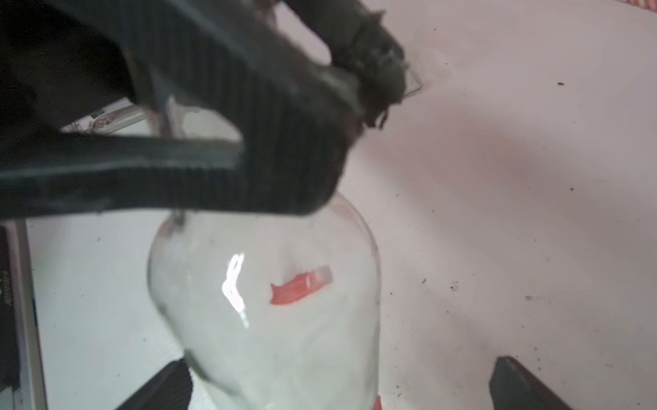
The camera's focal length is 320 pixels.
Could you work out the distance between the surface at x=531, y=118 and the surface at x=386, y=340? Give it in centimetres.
25.2 centimetres

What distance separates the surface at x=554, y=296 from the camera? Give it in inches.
9.2 inches

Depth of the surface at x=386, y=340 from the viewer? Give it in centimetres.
24.6 centimetres

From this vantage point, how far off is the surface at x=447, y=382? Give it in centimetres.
22.4 centimetres

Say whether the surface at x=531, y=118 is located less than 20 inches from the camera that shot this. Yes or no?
yes

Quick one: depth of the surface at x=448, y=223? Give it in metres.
0.280 metres

